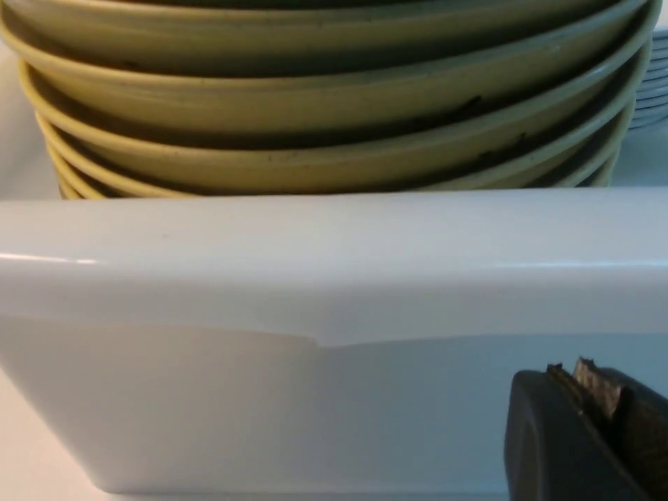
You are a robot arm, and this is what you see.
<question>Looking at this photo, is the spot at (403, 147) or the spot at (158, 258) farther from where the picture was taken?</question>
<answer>The spot at (403, 147)</answer>
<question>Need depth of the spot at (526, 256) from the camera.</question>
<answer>122 mm</answer>
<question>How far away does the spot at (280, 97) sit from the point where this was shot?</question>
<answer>146 mm</answer>
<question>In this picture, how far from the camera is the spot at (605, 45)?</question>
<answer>167 mm</answer>
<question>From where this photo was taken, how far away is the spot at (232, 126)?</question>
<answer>155 mm</answer>
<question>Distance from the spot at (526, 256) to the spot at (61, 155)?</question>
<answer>140 mm</answer>
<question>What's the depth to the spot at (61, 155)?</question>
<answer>189 mm</answer>
